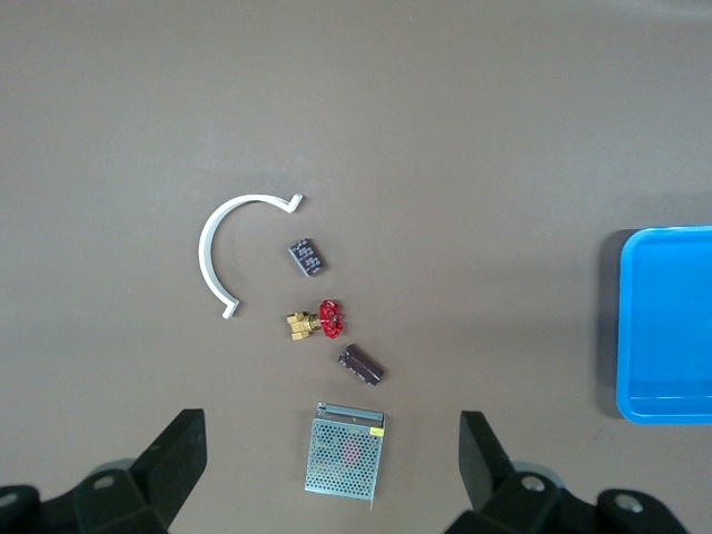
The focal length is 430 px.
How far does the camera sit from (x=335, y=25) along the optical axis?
56.7 cm

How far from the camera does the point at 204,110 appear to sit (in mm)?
589

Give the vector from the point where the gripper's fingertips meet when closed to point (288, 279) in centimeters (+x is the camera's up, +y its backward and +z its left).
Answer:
(5.1, -44.6, 9.0)

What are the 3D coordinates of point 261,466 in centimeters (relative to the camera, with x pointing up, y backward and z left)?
(-29.3, -64.5, 14.7)

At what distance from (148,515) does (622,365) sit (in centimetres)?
62.1

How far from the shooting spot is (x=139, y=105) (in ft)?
1.945

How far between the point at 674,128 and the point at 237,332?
65.2 centimetres

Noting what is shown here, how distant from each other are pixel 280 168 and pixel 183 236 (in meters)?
0.171

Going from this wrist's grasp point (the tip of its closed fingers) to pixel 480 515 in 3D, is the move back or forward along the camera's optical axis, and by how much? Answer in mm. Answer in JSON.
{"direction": "back", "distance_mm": 78}

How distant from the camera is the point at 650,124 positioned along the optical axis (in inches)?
22.02

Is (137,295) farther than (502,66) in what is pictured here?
Yes

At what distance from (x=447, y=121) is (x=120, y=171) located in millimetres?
460

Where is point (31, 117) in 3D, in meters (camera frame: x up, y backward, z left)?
(0.217, -0.603, 0.462)

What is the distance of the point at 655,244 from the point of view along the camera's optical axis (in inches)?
22.48

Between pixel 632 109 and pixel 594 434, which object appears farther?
pixel 594 434

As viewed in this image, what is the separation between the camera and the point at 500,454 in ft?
0.394

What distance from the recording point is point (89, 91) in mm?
594

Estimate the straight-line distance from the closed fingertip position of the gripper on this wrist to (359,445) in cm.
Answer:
46.3

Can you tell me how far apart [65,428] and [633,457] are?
2.775 feet

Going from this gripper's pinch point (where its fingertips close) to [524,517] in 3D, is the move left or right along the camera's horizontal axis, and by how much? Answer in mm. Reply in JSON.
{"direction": "right", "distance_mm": 45}

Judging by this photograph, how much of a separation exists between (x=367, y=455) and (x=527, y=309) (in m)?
0.299

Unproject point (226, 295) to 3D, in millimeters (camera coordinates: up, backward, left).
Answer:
(-33, -597, 184)

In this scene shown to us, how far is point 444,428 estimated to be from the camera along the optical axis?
0.622 meters

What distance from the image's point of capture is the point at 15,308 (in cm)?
63.7
